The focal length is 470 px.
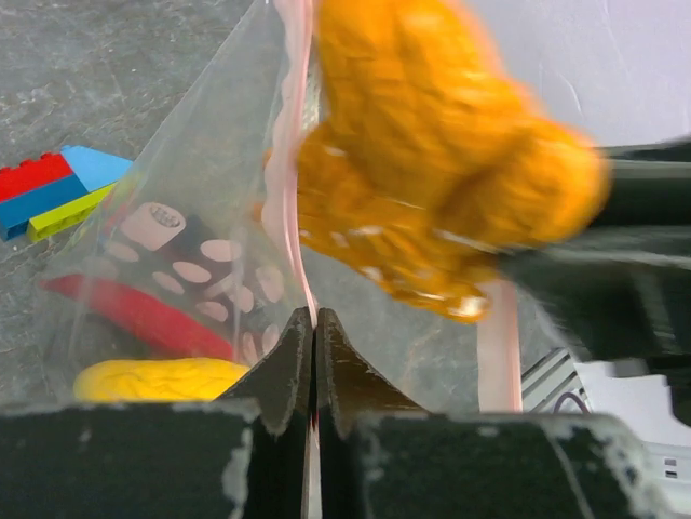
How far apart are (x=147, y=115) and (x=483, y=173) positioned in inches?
16.94

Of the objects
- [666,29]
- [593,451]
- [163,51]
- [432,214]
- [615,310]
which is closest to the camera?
[593,451]

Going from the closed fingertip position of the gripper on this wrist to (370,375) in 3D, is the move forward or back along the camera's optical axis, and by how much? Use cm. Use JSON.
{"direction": "back", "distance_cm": 5.7}

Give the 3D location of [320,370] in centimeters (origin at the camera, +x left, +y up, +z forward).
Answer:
(0.5, -2.3, 9.5)

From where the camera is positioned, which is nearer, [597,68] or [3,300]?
[3,300]

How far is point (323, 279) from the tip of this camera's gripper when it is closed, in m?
0.369

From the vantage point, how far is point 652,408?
2.363 feet

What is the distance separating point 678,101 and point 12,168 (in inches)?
29.31

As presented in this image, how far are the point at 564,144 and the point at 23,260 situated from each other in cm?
38.4

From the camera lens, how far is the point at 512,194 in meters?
0.089

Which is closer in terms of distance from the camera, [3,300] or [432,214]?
[432,214]

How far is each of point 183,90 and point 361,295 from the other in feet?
0.965

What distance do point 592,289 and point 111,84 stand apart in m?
0.451

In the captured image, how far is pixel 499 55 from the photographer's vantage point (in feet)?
2.475

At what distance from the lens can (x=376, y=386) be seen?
0.283ft

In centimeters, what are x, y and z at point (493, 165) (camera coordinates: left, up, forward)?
(-2.8, 1.7, 8.9)

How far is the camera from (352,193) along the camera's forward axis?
110 millimetres

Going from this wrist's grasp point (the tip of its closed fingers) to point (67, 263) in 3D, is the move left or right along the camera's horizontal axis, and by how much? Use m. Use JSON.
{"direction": "left", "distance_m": 0.196}

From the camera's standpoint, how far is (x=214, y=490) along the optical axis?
3.0cm

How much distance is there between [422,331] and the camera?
0.590m

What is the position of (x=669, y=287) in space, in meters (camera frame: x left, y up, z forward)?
(-0.082, -0.007, 0.122)

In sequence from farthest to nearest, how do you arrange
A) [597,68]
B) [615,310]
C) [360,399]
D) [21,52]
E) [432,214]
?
[597,68] → [21,52] → [615,310] → [432,214] → [360,399]

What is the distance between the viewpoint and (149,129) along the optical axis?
0.437 metres

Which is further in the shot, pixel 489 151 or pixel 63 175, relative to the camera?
pixel 63 175

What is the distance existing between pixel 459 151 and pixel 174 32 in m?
0.501

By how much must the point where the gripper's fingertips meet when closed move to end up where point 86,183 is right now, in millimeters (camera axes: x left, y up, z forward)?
(195, 79, 208)

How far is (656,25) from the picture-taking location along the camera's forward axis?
23.98 inches
